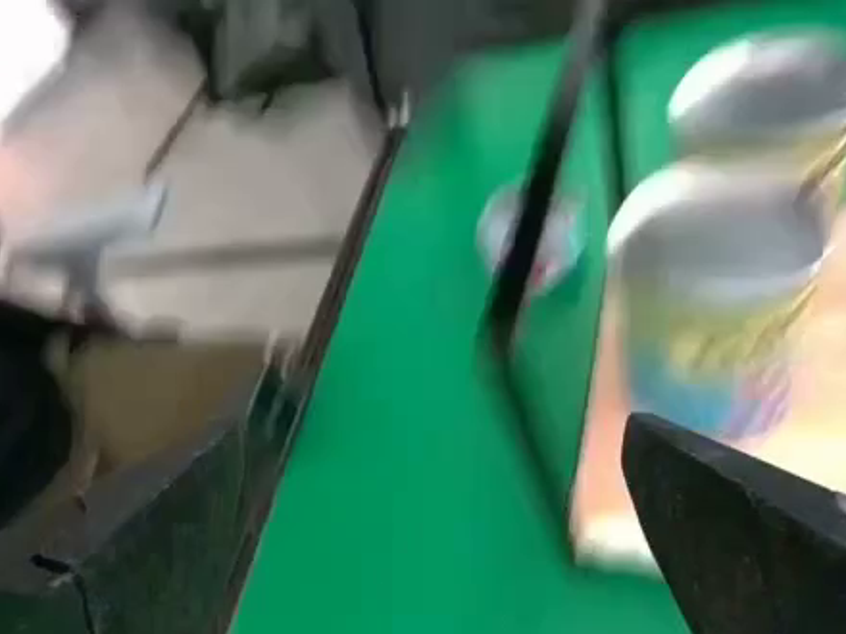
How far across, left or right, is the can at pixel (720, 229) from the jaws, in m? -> Right: 0.102 metres
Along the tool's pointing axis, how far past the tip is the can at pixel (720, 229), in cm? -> ~11.6 centimetres
